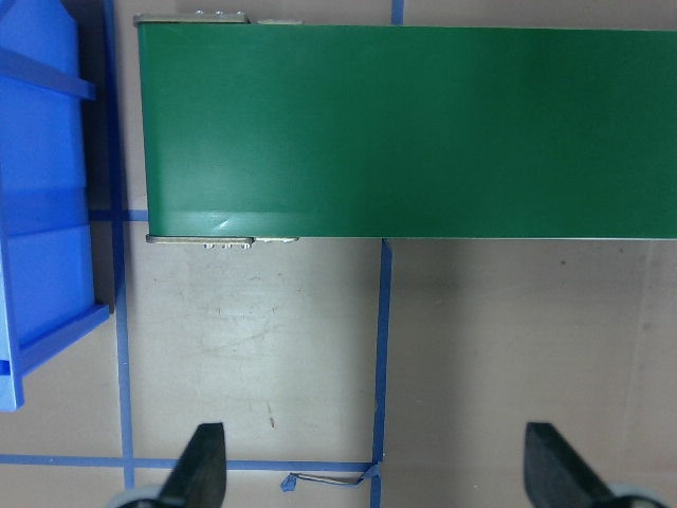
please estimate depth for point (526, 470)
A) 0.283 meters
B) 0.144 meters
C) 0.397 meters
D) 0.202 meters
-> B
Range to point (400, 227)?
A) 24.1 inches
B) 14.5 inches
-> B
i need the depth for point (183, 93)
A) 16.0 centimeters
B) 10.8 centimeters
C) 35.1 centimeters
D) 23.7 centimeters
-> C
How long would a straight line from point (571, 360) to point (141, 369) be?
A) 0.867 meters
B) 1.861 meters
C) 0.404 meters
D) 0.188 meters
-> C
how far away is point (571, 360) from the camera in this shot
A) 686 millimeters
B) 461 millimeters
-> B
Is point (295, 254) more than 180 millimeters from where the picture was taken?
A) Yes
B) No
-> A
